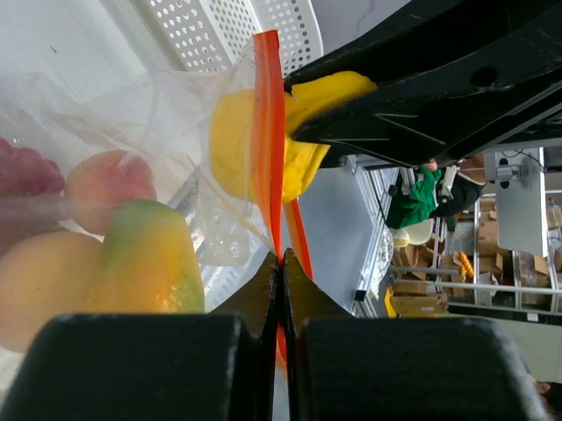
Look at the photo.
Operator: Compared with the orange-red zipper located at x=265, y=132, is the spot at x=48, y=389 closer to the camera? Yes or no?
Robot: Yes.
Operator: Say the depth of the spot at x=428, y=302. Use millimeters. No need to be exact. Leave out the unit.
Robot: 3955
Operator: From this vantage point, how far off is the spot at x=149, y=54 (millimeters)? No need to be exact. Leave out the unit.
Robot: 361
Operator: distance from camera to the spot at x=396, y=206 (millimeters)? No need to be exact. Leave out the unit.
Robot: 1446
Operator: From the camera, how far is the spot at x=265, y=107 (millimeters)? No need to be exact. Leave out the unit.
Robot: 134
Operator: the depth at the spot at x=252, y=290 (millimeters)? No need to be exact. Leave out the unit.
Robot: 97
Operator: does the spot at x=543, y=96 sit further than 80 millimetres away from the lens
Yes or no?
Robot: Yes.
